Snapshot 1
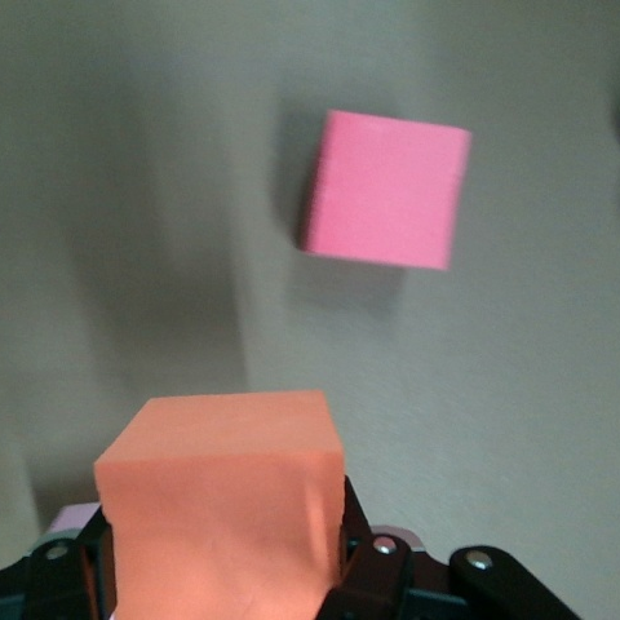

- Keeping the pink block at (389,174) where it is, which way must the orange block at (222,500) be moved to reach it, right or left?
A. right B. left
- A. right
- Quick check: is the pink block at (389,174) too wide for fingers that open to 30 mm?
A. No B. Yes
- B. Yes
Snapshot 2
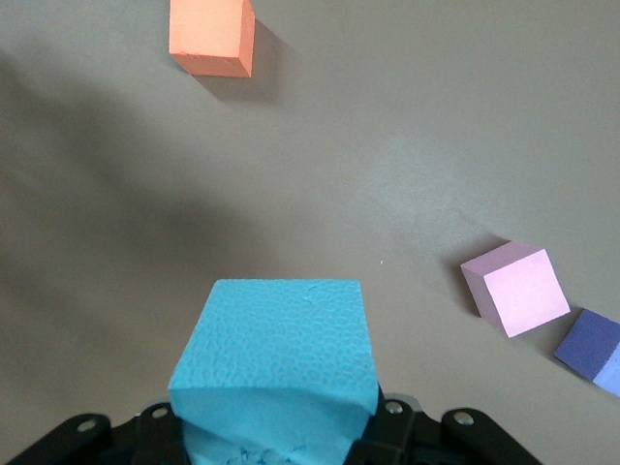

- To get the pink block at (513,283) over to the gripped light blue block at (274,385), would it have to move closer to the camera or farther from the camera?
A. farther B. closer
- B. closer
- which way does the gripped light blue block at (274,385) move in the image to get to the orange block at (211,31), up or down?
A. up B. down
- A. up
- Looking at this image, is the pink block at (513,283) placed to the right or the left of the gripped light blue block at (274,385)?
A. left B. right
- B. right
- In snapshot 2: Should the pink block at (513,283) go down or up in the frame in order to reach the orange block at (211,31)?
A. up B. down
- A. up
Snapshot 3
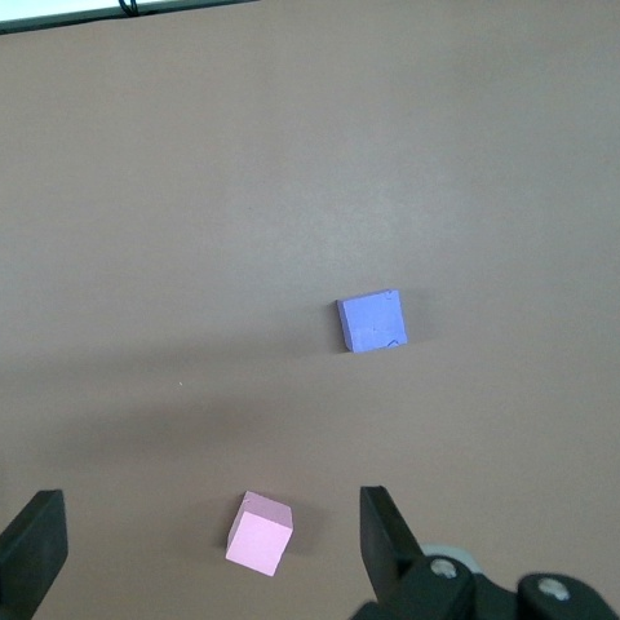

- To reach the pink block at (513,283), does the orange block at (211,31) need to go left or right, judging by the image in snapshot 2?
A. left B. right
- B. right
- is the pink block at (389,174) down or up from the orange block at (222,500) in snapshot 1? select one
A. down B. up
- B. up
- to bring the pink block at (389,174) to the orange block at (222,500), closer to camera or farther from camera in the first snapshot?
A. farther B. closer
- B. closer
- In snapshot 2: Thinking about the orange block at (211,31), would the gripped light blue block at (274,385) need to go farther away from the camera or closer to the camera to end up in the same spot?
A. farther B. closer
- A. farther
